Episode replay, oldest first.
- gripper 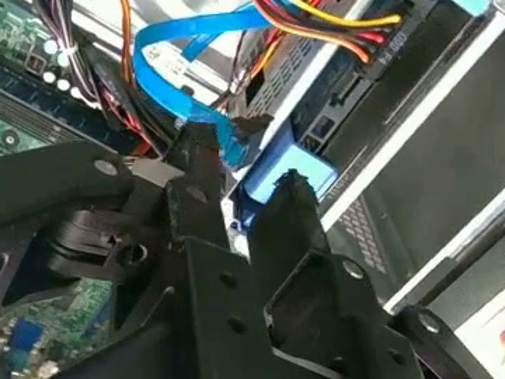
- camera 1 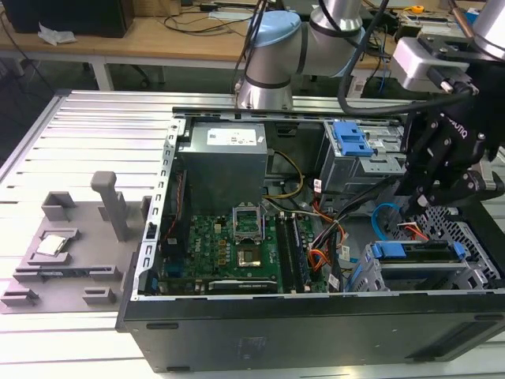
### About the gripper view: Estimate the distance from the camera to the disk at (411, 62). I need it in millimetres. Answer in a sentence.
From the lens, the disk at (411, 62) is about 194 mm away.

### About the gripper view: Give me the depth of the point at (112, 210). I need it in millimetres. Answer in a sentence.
The point at (112, 210) lies at roughly 103 mm from the camera.

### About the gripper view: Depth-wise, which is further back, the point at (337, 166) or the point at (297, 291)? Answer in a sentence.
Of the pair the point at (337, 166) and the point at (297, 291), the one farther out is the point at (337, 166).

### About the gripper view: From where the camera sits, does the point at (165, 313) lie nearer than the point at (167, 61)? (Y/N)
Y

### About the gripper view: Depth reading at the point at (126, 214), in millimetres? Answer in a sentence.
Measured from the camera, the point at (126, 214) is 106 mm away.

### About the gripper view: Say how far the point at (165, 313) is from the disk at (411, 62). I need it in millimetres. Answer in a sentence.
The segment joining the point at (165, 313) and the disk at (411, 62) has a length of 140 mm.

